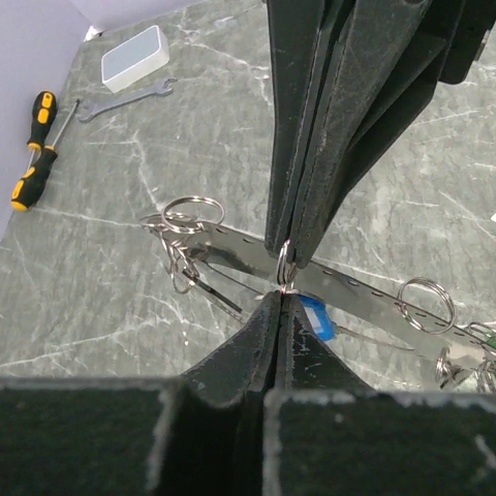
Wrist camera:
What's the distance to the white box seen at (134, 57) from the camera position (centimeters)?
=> Around 64.9 cm.
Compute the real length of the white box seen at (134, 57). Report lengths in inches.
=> Roughly 4.4 in at its longest.
